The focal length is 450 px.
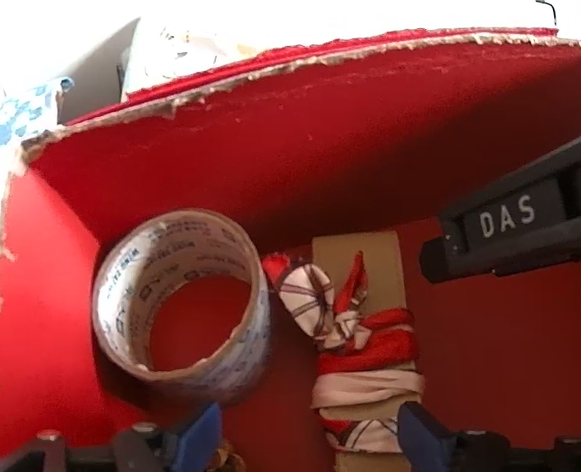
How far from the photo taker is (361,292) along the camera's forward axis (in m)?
0.195

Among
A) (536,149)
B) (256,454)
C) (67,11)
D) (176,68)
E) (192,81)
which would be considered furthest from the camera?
(67,11)

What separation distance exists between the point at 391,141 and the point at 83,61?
489 millimetres

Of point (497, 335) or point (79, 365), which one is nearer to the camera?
point (79, 365)

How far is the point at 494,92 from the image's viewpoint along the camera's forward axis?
179 millimetres

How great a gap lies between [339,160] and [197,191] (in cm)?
6.7

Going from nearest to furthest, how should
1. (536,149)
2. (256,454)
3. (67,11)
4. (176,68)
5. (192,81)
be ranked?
(192,81)
(256,454)
(536,149)
(176,68)
(67,11)

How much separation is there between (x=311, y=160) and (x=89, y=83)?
1.572 ft

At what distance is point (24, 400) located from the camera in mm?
114

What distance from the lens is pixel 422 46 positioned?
0.155 m

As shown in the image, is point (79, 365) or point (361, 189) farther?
point (361, 189)

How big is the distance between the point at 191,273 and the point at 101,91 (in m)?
0.435

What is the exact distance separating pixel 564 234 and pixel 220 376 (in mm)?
144

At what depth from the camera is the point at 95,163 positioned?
169mm

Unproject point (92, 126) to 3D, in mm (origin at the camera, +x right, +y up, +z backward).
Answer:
(-74, 43, -152)

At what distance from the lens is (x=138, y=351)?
21.7 centimetres

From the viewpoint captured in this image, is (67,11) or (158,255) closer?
(158,255)

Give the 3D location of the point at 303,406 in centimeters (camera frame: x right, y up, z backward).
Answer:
(0.6, -8.3, -20.5)

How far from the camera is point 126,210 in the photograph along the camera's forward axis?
0.655 feet

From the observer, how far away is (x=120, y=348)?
0.190 m

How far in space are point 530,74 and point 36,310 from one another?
22.5 centimetres

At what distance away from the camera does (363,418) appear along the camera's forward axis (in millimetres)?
165

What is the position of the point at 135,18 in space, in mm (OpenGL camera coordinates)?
(-194, 278, -485)
